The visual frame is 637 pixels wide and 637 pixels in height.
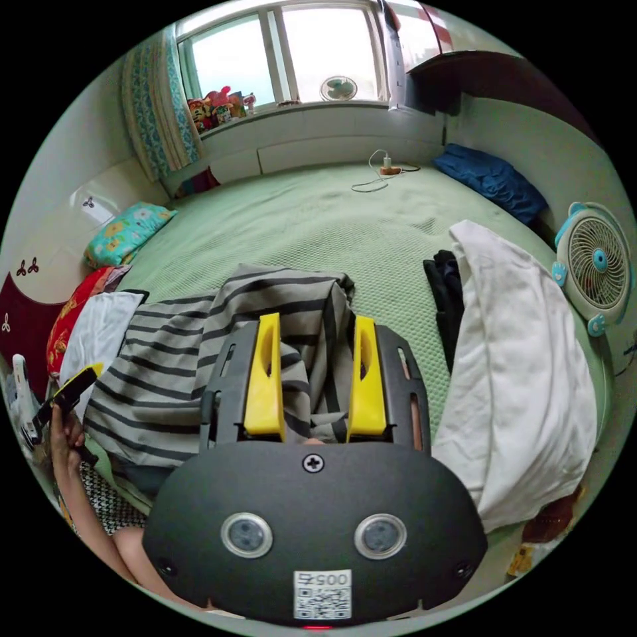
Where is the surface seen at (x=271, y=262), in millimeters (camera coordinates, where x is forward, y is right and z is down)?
(303, -85, -103)

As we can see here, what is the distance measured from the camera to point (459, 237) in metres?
0.15

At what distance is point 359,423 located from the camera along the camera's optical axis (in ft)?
0.20

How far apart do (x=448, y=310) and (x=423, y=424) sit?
0.540 feet

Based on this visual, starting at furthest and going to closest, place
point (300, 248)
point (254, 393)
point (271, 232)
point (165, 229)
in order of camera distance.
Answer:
1. point (165, 229)
2. point (271, 232)
3. point (300, 248)
4. point (254, 393)

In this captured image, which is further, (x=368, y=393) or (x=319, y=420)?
(x=319, y=420)

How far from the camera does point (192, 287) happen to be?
1.003 feet

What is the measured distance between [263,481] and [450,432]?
5.51 inches

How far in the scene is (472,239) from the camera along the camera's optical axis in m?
0.14

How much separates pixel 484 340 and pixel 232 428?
0.18 meters

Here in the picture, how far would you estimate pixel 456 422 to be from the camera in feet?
0.35

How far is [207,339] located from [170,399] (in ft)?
0.31

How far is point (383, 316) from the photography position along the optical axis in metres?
0.21

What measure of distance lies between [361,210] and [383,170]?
1.560ft

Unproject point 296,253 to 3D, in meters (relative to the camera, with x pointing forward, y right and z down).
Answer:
(0.310, -0.042, -0.121)

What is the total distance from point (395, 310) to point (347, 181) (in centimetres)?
63.8

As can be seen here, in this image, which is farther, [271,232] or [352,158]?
[352,158]

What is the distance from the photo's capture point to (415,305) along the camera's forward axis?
21.4 centimetres

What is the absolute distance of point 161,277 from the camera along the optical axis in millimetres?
356

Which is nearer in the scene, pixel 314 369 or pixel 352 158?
pixel 314 369

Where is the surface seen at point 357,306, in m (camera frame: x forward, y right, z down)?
(0.224, 0.045, -0.019)

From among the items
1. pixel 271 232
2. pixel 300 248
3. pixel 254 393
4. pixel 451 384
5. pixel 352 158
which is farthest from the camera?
pixel 352 158

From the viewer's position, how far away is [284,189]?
61.4 centimetres
